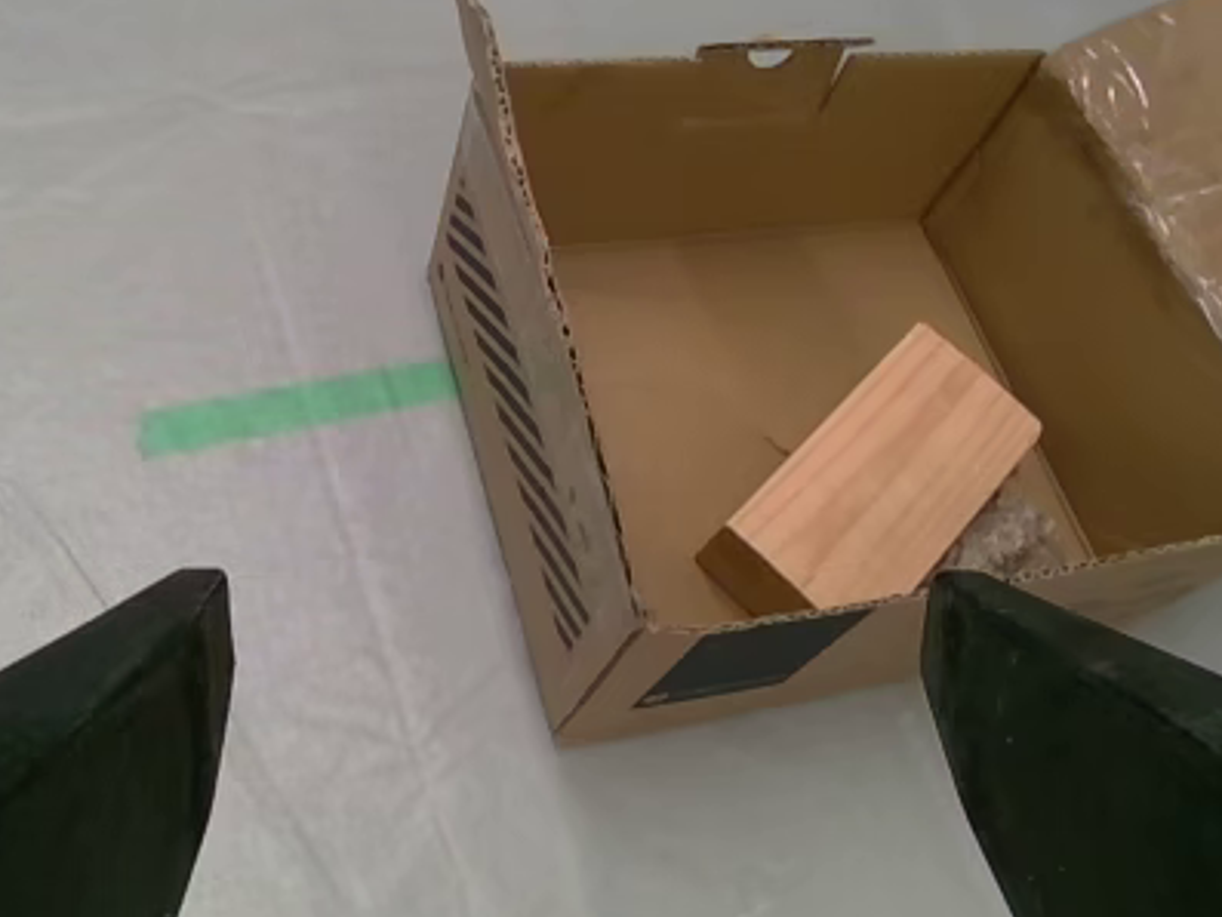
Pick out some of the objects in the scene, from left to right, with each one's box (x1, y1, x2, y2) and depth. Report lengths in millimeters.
green tape strip: [139, 360, 459, 458]; 445 mm
wooden block: [699, 326, 1040, 615]; 420 mm

